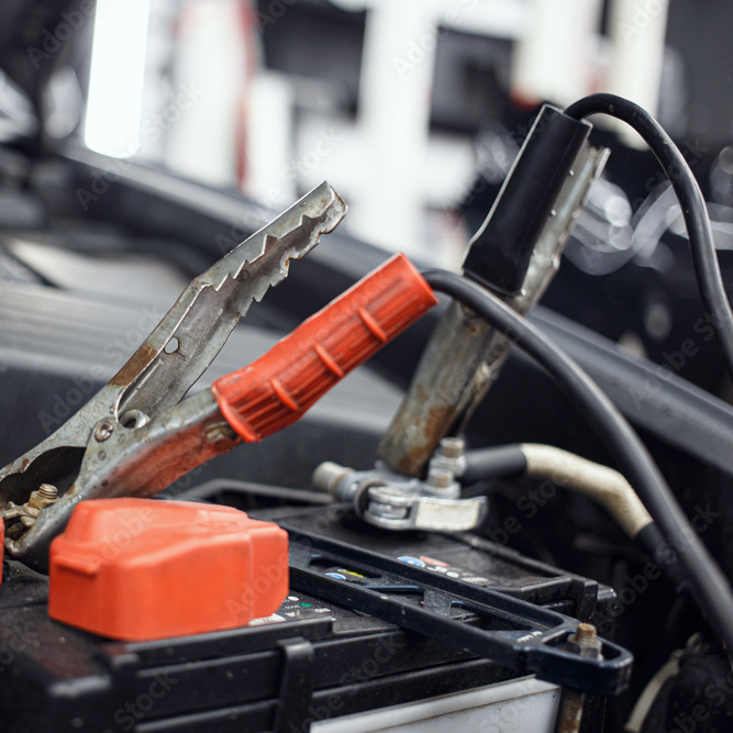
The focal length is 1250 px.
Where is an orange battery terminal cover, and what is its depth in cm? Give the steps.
Location: (164, 569)
Edge pixels: (52, 572), (285, 567)
Size in pixels = sqrt((285 - 52)**2 + (572 - 567)**2) = 233 px
True size ~ 6.9 cm
Depth = focal length * true size / size in pixels = 1250 * 6.9 / 233 = 37.0 cm
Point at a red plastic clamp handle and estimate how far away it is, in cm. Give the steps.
Location: (323, 350)
Edge pixels: (229, 422), (420, 275)
Size in pixels = sqrt((420 - 229)**2 + (422 - 275)**2) = 241 px
True size ~ 7.7 cm
Depth = focal length * true size / size in pixels = 1250 * 7.7 / 241 = 39.9 cm
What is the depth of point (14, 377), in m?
0.51
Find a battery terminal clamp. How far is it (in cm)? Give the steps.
Location: (234, 403)
Edge pixels: (7, 539), (399, 255)
Size in pixels = sqrt((399 - 7)**2 + (539 - 255)**2) = 484 px
True size ~ 16.0 cm
Depth = focal length * true size / size in pixels = 1250 * 16.0 / 484 = 41.3 cm
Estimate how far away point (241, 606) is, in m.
0.38
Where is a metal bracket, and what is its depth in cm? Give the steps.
Location: (455, 614)
Edge pixels: (290, 552), (630, 677)
Size in pixels = sqrt((630 - 290)**2 + (677 - 552)**2) = 362 px
True size ~ 12.3 cm
Depth = focal length * true size / size in pixels = 1250 * 12.3 / 362 = 42.5 cm
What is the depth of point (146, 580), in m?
0.36
